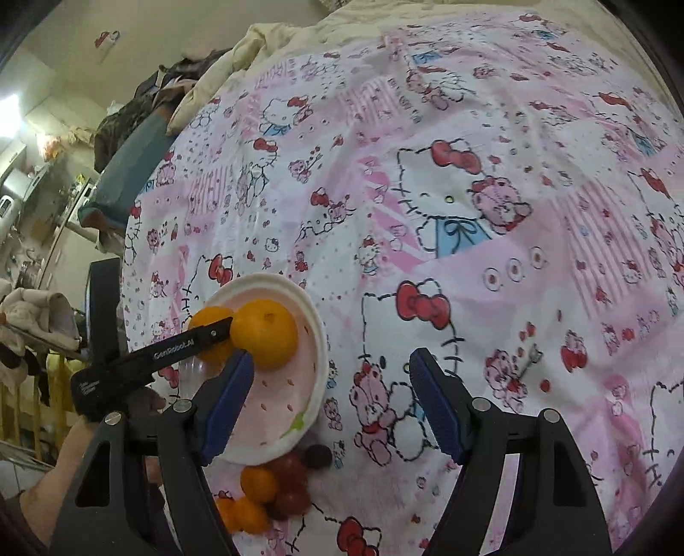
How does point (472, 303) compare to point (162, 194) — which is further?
point (162, 194)

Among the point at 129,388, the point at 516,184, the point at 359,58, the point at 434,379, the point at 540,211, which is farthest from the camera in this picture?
the point at 359,58

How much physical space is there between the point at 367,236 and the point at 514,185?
14.7 cm

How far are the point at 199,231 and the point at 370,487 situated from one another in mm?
411

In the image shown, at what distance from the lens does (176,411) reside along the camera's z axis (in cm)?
6.8

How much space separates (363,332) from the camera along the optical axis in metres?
0.211

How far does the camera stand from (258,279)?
0.277 m

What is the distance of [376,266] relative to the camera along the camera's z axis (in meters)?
0.223

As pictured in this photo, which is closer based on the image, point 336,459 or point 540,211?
point 540,211

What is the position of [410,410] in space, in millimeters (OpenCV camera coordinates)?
(58, 91, 171)

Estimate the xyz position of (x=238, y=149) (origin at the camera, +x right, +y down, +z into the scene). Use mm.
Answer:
(-164, -239, 403)

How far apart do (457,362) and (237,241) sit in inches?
11.73

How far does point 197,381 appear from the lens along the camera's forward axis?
27.1 cm

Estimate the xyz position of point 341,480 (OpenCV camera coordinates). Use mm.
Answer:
(8, 162, 175)

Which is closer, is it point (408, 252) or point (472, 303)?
point (472, 303)

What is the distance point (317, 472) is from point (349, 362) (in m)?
0.105

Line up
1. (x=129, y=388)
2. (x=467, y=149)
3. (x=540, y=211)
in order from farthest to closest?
(x=467, y=149) → (x=540, y=211) → (x=129, y=388)

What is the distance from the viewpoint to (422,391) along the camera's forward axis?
9.7 centimetres

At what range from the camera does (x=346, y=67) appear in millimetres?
391

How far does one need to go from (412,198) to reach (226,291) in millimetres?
228

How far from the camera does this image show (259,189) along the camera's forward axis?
326 mm

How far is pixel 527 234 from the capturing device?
16.5 centimetres

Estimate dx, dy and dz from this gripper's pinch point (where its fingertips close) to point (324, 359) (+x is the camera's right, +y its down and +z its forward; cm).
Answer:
(-0.7, 2.3, 7.6)

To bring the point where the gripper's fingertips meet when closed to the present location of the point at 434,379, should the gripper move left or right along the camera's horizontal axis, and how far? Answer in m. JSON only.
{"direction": "right", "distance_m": 0.038}

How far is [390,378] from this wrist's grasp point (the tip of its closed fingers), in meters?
0.074

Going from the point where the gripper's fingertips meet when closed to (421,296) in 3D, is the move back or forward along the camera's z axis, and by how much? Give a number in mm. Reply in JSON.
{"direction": "forward", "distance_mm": 64}

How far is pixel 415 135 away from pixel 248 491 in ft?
1.333
